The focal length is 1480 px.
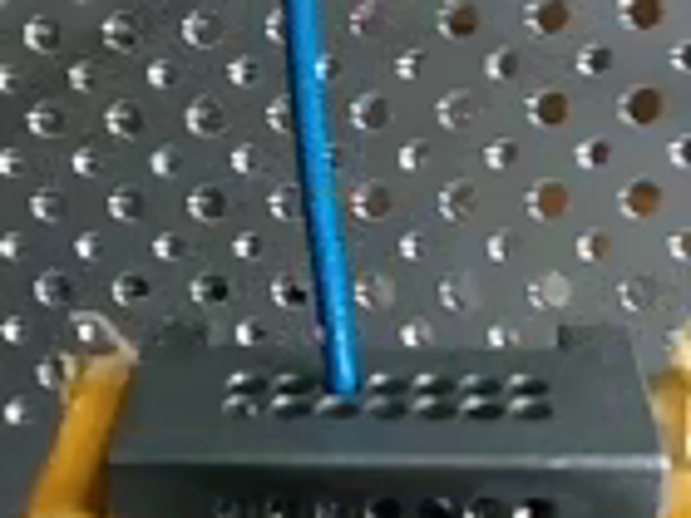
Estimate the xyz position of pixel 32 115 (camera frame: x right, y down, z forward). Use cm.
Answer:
(-7.4, -3.3, 35.5)

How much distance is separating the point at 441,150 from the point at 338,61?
3.1cm

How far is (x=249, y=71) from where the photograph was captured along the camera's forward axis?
0.344m

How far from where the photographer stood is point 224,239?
1.126 ft

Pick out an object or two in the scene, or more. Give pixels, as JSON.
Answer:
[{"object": "dark connector", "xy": [377, 421]}, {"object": "blue cable", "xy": [313, 61]}]

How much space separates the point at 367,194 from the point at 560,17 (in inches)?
2.27

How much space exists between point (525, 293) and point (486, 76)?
48mm

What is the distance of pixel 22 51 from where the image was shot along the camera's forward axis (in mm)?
354

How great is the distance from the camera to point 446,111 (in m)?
0.331

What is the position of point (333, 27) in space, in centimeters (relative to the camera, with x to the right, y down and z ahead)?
(-0.3, -5.2, 33.5)

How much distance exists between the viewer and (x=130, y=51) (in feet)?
1.138

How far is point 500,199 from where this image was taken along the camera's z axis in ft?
1.073

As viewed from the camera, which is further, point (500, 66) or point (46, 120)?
point (46, 120)

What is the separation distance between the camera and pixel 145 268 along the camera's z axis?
0.349 metres

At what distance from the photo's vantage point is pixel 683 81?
317 millimetres
